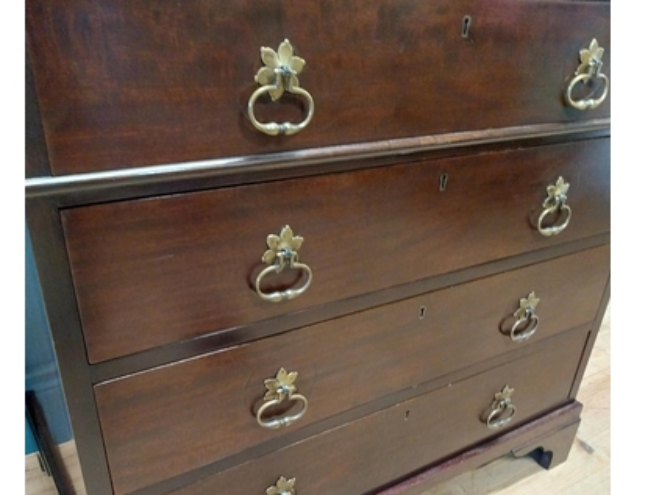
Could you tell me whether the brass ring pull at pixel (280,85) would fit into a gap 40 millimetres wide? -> no
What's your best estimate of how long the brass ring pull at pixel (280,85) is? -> approx. 110 millimetres
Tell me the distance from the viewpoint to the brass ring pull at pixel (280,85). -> approx. 958 millimetres
